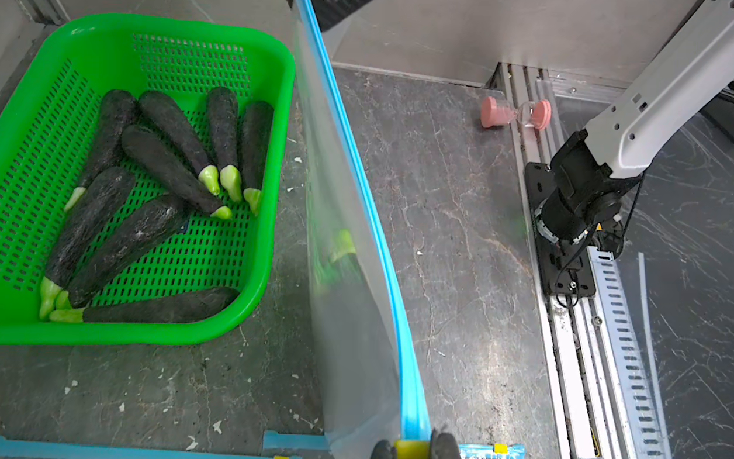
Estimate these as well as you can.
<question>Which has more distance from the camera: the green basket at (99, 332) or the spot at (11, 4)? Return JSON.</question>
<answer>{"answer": "spot at (11, 4)"}</answer>
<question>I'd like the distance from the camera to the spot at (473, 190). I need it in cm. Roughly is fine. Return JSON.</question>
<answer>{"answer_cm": 55}</answer>
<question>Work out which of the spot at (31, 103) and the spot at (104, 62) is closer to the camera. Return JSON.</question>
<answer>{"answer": "spot at (31, 103)"}</answer>
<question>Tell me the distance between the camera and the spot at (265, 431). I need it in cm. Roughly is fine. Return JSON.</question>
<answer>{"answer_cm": 39}</answer>
